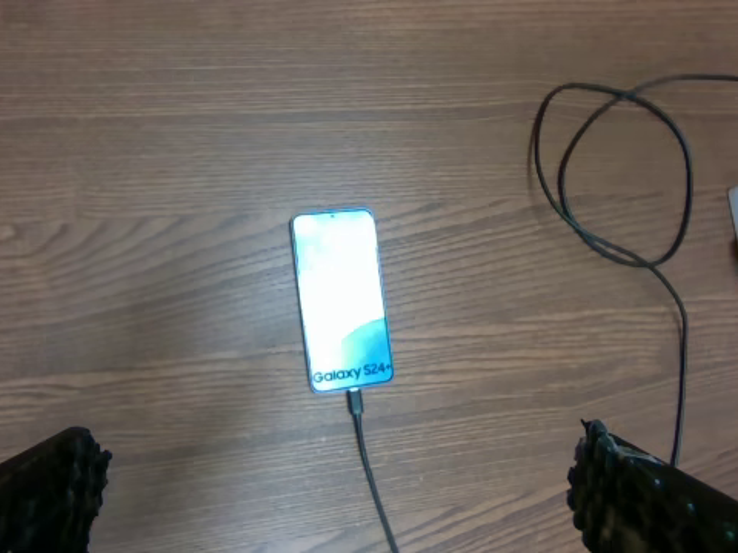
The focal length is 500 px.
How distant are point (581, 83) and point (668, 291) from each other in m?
0.241

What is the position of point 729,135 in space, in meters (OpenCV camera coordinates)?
(0.418, -0.163, 0.598)

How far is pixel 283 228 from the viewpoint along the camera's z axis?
17.42 inches

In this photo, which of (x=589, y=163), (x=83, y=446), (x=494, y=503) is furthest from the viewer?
(x=589, y=163)

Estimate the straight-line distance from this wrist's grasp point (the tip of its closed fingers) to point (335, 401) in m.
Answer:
0.354

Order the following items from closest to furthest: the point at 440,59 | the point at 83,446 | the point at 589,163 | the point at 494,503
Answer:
1. the point at 83,446
2. the point at 494,503
3. the point at 440,59
4. the point at 589,163

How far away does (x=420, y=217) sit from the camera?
0.480 meters

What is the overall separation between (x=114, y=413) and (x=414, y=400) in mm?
255

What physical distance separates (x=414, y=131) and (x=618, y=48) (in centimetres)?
27.2

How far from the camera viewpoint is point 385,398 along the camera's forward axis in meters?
0.452

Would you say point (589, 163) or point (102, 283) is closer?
point (102, 283)

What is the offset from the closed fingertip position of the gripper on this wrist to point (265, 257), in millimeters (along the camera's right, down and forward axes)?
(-86, -51, 341)

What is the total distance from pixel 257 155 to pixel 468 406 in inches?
11.86

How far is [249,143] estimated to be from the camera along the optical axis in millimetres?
443

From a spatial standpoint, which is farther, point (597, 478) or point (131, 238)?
point (131, 238)

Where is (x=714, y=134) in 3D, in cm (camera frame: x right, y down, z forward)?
(39.6, -16.4, 59.2)

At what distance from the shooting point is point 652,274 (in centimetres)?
54.7

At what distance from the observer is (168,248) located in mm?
414

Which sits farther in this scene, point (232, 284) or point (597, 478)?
point (232, 284)

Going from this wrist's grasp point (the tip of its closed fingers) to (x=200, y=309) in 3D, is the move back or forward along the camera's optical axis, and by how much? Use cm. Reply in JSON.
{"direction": "forward", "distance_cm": 32.1}

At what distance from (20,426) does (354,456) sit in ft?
0.883

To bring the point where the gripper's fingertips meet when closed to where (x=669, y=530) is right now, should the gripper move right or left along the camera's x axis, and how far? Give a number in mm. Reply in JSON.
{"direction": "right", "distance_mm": 48}

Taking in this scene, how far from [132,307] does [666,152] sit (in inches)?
22.64

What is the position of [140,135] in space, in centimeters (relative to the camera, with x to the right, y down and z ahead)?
(-19.6, -12.1, 41.8)

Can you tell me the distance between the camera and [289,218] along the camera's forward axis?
445mm

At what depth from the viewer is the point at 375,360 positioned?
443 mm

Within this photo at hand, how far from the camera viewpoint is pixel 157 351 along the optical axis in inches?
15.86
